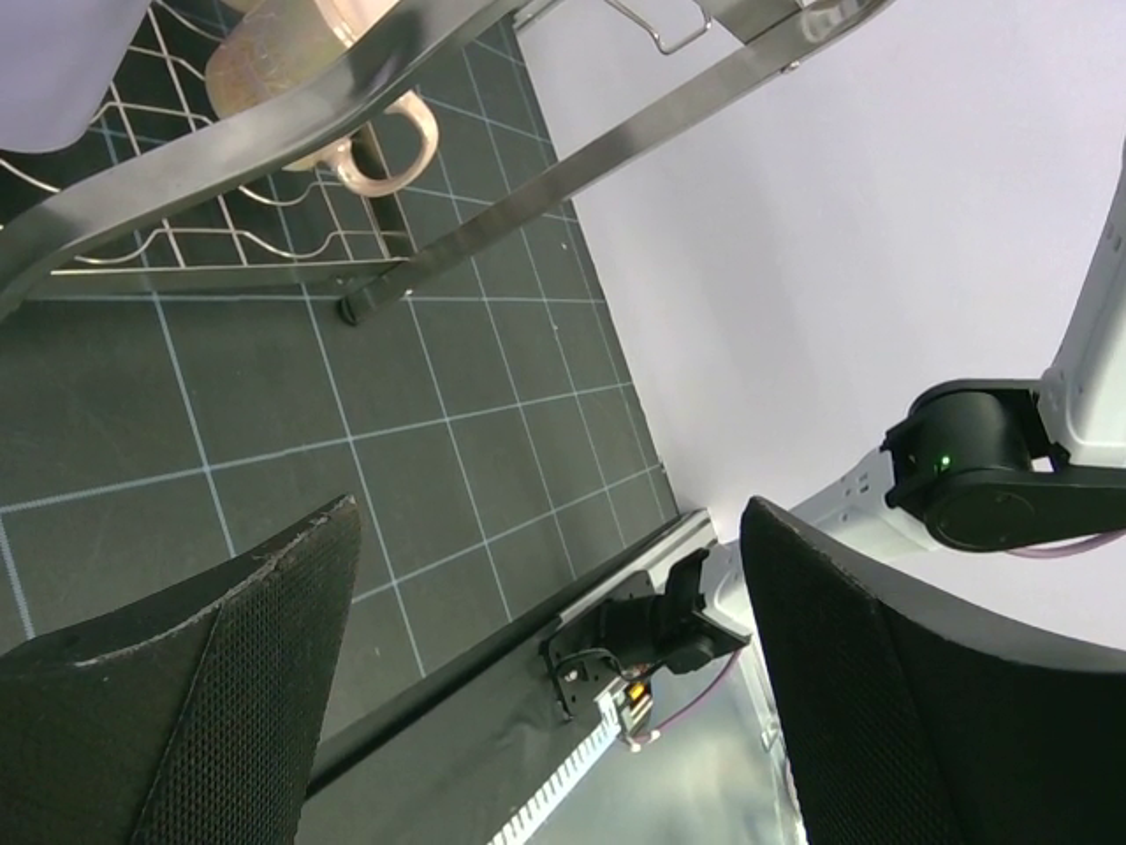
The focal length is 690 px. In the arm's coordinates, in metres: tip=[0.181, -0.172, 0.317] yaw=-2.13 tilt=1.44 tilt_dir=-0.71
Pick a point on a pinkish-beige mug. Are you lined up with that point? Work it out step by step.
Pinkish-beige mug: at (284, 43)
Spot straight below the gripper: (40, 664)
Offset right in the image ~ -0.020 m (as if seen from straight overhead; perspective puts the point's pixel right of the landing spot)
Offset up in the image ~ 0.317 m
Image right, in the arm's axes = (cos(yaw), sin(yaw)) = (cos(-2.13), sin(-2.13)) = (-0.531, -0.848)
Image up, in the arm's axes = (-sin(yaw), cos(yaw)) = (0.848, -0.531)
Move = offset right * image right + offset up * image up = -0.020 * (-0.531, -0.848) + 0.317 * (0.848, -0.531) = (0.279, -0.151) m
Target = tip + move = (0.181, -0.172) + (0.279, -0.151) = (0.460, -0.323) m
Length of the move = sqrt(0.279**2 + (-0.151)**2) = 0.317 m
Lined up (within 0.02 m)? 0.317 >= 0.02, so no
